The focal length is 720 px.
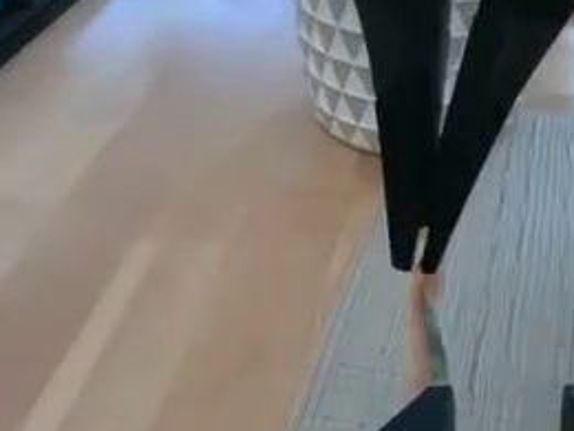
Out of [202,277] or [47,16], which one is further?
[47,16]

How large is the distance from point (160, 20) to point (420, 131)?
452mm

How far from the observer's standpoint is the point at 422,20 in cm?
13.8

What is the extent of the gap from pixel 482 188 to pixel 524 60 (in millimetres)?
246

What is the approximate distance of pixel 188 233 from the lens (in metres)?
0.362

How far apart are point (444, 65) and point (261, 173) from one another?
0.259m

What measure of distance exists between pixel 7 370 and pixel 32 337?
0.018m

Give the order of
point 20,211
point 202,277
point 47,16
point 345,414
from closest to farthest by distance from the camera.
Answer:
1. point 345,414
2. point 202,277
3. point 20,211
4. point 47,16

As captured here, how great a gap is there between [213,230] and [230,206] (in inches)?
0.78

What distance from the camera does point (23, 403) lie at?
0.286m

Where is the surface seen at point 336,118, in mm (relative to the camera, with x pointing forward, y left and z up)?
(408, -29, 53)

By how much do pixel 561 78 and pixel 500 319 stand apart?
239 mm

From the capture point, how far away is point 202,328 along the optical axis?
30.9 cm

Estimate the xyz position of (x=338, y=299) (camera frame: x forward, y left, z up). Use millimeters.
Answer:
(315, -23, -37)

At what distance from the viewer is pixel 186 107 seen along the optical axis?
46.1cm

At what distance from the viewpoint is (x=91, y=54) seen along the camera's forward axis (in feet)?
1.719

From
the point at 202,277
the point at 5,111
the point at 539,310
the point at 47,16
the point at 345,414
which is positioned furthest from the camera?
the point at 47,16

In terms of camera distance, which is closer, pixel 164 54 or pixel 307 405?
pixel 307 405

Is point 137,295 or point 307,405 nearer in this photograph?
point 307,405

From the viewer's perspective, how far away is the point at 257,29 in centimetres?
54.5

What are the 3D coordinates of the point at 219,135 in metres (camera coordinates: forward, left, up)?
(0.433, 0.035, 0.044)

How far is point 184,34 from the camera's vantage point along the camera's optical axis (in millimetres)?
545

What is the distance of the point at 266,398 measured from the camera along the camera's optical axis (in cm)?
27.5
